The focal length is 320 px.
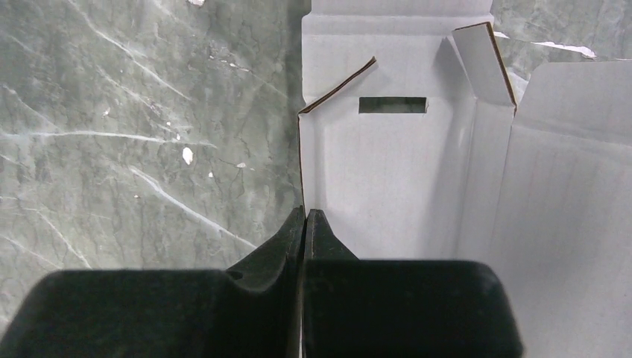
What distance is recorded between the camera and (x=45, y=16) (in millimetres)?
156

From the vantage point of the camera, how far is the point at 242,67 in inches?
6.18

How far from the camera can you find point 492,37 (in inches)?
4.53

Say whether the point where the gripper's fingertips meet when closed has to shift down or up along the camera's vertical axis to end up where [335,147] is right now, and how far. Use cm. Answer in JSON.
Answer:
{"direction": "up", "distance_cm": 3.2}

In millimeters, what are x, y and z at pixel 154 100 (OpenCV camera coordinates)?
(-84, -39, 162)

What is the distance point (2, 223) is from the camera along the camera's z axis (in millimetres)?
181

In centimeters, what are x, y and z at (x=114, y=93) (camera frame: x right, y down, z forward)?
(-10.5, -4.3, 16.3)

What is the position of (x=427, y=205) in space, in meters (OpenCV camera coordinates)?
(0.052, 0.014, 0.158)

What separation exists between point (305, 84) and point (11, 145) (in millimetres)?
165

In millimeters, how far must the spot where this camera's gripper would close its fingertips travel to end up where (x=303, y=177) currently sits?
19

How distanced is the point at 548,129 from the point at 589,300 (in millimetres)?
56

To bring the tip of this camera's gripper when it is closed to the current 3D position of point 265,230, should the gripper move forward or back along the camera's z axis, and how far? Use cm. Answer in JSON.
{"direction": "forward", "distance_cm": 2.5}

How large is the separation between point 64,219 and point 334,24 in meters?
0.18

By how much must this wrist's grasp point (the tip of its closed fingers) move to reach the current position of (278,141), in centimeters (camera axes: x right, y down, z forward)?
(-1.6, -3.7, 1.4)

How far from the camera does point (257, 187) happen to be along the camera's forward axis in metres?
0.17

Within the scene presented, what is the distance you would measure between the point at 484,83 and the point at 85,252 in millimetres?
224

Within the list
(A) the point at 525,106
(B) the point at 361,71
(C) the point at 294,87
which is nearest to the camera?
(A) the point at 525,106

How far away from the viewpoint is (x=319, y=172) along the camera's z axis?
0.15 meters

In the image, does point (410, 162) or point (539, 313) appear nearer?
point (539, 313)

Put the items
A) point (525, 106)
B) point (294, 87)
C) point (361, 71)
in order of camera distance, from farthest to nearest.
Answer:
point (294, 87) > point (361, 71) > point (525, 106)

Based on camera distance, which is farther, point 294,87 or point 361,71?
point 294,87

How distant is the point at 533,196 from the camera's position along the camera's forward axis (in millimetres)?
118

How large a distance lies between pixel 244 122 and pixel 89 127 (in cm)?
8.2

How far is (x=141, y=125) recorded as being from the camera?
165mm

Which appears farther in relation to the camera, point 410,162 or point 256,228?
point 256,228

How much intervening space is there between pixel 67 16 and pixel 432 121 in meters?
0.18

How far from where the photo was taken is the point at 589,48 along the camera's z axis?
0.15 metres
